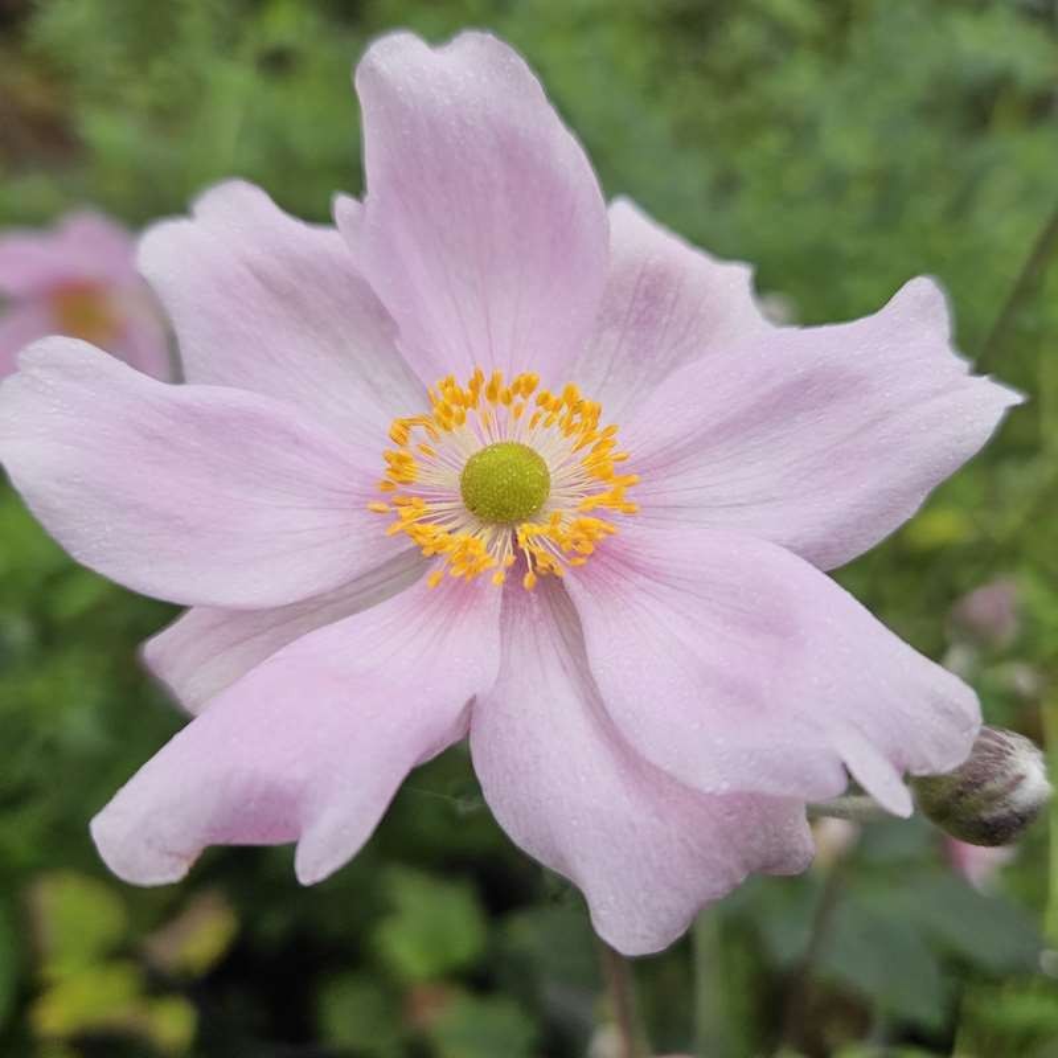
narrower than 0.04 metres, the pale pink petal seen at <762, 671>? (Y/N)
Y
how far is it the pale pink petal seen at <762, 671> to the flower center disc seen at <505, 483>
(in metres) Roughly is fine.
0.03 metres
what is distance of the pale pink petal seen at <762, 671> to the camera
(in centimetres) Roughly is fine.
13 centimetres
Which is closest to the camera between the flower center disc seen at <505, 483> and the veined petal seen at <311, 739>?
The veined petal
